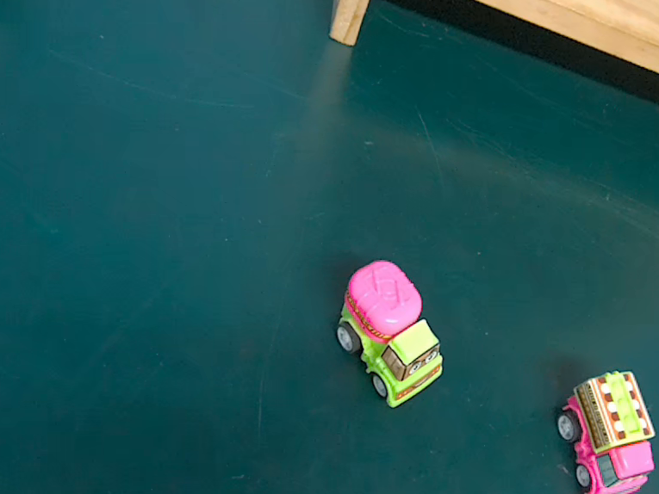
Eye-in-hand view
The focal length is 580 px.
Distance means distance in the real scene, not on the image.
As the crow flies, point x=338, y=237 to point x=483, y=473 is 0.119 m.
As the crow flies, point x=115, y=54 to point x=528, y=114 is 0.219 m.
As the crow flies, point x=468, y=233 to point x=138, y=71 is 0.169 m.
Depth-wise, point x=115, y=54 exceeds point x=483, y=473 by 0.055 m.
In this image, the depth of point x=468, y=233 is roughly 0.291 m.
The distance between the lens and point x=528, y=114 is 0.340 m.
Relative to the camera, point x=338, y=237 sits at a depth of 0.273 m.
The distance between the camera and point x=389, y=228 comes out to 0.281 m.
